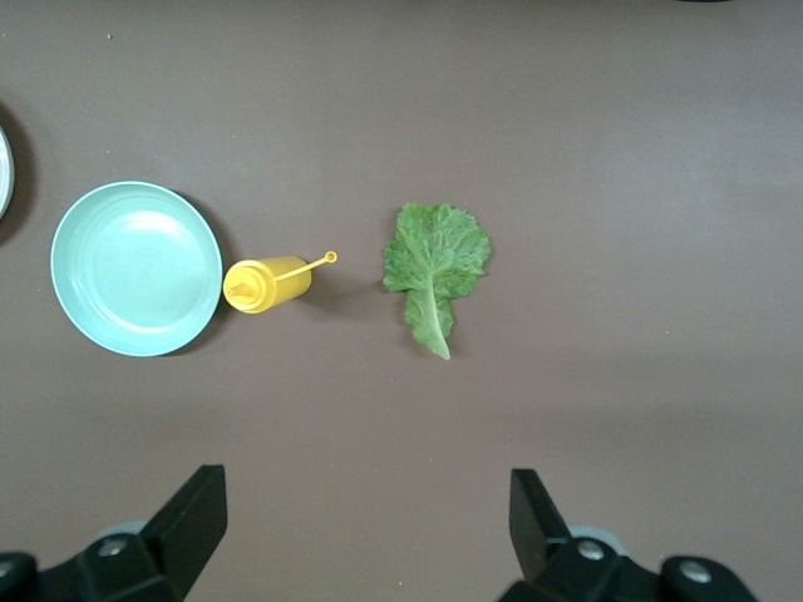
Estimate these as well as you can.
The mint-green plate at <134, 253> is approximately 0.195 m in width.
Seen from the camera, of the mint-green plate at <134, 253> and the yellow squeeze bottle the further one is the mint-green plate.
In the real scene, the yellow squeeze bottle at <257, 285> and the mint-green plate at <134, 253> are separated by 0.244 m, point to point.
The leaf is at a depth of 0.537 m.
